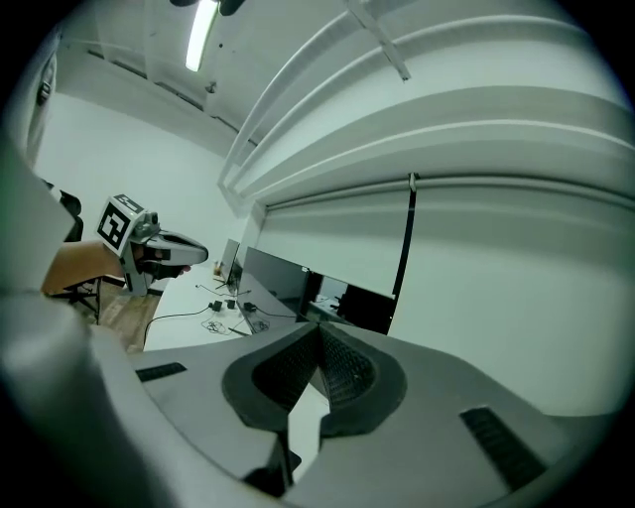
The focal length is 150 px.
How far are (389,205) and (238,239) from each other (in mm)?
1927

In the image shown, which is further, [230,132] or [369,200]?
[230,132]

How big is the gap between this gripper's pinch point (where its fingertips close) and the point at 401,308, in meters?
0.640

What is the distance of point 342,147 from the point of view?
2.813 feet

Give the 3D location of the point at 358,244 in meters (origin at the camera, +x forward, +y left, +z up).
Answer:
(0.833, -0.232, 0.040)

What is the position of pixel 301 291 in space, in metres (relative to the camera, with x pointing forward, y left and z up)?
(0.422, 0.048, -0.114)

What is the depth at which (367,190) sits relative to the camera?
2.788 feet

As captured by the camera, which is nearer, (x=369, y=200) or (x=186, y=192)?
(x=369, y=200)

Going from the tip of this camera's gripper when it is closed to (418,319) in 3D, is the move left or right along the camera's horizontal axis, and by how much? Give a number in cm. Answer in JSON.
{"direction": "right", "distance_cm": 42.2}

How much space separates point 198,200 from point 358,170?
2.520 m

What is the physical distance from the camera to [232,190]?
2.373m

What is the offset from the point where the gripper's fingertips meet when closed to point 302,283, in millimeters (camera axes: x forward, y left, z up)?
(319, 38, -38)

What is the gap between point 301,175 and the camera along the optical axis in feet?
3.633

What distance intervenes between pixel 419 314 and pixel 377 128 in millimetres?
924

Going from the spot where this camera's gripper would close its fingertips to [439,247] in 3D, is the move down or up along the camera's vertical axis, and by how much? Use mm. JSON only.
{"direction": "up", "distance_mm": 70}

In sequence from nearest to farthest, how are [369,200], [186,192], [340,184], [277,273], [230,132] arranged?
[277,273]
[369,200]
[340,184]
[186,192]
[230,132]

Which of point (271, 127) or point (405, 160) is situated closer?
point (405, 160)

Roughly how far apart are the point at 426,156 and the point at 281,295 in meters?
0.814

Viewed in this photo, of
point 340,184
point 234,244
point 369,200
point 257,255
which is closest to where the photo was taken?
point 257,255

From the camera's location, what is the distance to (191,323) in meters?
0.608

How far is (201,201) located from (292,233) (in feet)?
6.253

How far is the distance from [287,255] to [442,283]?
1.148 meters

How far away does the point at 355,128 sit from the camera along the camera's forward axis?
689 millimetres

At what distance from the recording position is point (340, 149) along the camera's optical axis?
0.878 metres

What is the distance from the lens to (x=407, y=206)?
0.674 meters

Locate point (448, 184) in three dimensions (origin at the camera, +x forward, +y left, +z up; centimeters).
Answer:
(52.0, -59.5, 30.7)

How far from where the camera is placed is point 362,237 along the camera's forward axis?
32.43 inches
